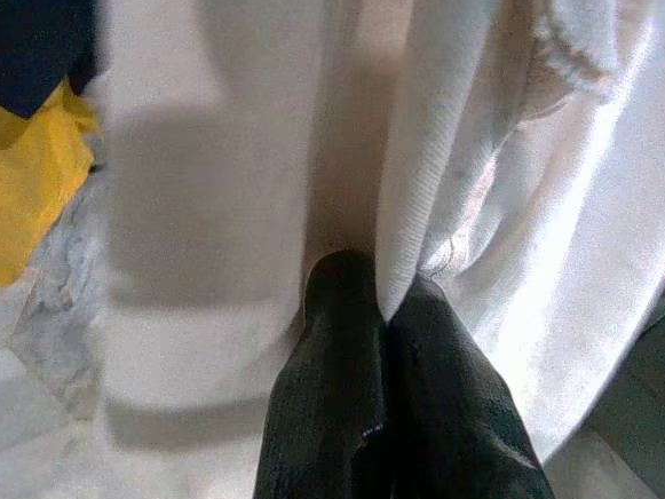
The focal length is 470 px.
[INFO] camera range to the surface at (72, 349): 32.9 in
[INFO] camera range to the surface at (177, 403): 4.0 in
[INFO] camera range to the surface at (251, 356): 3.8 in
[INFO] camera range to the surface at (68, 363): 32.2 in
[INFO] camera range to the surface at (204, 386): 3.9 in
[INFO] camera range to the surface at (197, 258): 3.5 in
